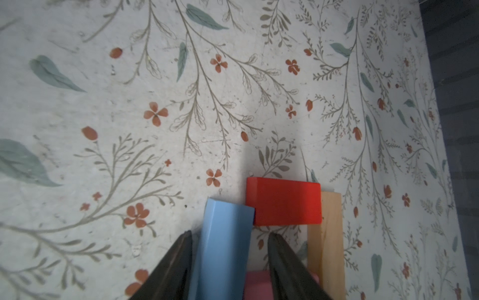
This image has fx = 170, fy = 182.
Q1. To slide the light blue block at (225, 233) toward the tan block at (329, 233), which way do I push it, right or left, from the camera's view?
A1. right

Q2. With x set to the tan block at (329, 233)'s center column, would img[:, x:] contain the light blue block at (225, 233)'s center?
A2. no

